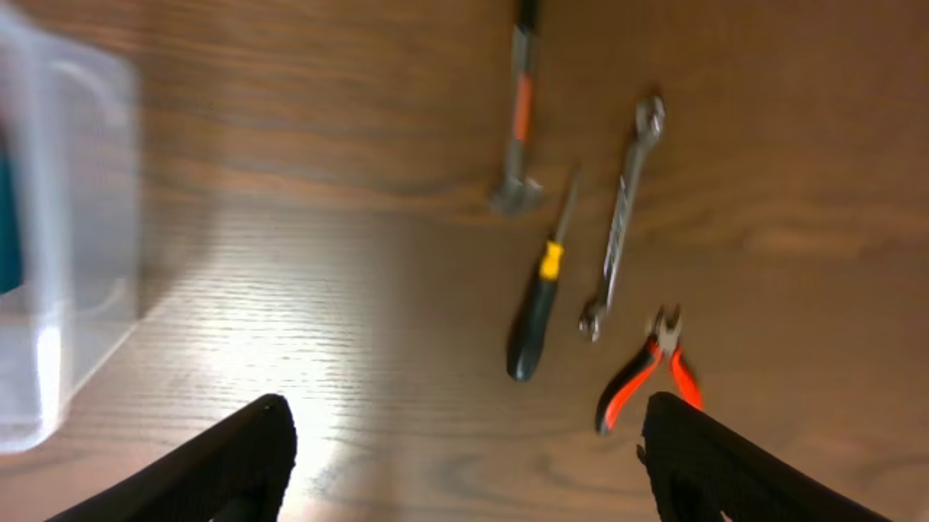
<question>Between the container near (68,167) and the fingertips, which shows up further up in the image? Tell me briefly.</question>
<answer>In the image, the container near (68,167) appears further up.</answer>
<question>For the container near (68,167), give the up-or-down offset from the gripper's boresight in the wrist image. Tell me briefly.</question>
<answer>You need 0.3 in up.</answer>
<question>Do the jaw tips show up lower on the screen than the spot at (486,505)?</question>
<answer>No.</answer>
